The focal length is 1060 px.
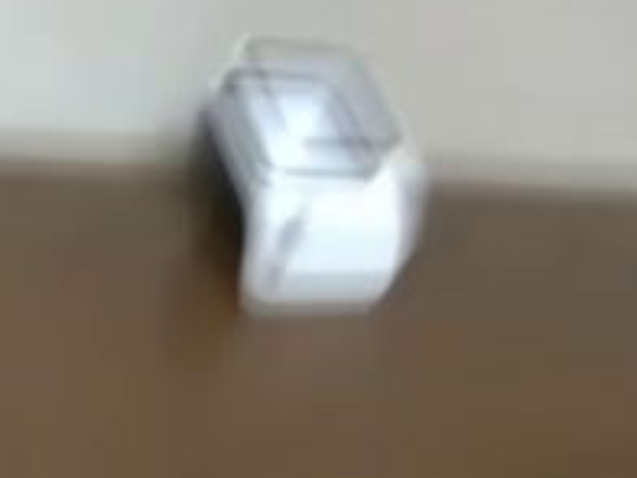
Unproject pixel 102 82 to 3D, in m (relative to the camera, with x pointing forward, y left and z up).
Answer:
(0.621, 0.131, 0.093)

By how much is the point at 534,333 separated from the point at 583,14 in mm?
268

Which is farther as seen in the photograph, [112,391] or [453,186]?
[453,186]

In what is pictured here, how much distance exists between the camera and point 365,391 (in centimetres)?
47.3

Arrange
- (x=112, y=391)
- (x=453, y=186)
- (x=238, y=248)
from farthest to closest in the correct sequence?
(x=453, y=186), (x=238, y=248), (x=112, y=391)

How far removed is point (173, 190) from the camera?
1.998 feet

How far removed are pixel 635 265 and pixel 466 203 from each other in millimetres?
108

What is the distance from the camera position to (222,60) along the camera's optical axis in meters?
0.645

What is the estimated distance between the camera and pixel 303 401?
0.455 m

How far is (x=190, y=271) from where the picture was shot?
1.729ft

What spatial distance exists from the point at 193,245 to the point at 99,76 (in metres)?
0.135

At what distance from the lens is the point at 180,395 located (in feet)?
1.427

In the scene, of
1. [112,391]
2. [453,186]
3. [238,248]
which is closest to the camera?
[112,391]

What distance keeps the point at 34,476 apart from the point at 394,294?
0.809 feet

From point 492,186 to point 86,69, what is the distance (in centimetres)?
29.2

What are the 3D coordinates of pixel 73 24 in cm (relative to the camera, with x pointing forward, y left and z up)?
(59.5, 14.3, 12.4)

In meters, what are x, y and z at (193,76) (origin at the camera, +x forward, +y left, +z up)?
(0.642, 0.078, 0.099)

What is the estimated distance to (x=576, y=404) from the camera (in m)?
0.513

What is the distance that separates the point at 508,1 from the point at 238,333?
333 mm

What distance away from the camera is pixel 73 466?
0.378 metres

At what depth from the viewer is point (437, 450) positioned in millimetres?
450
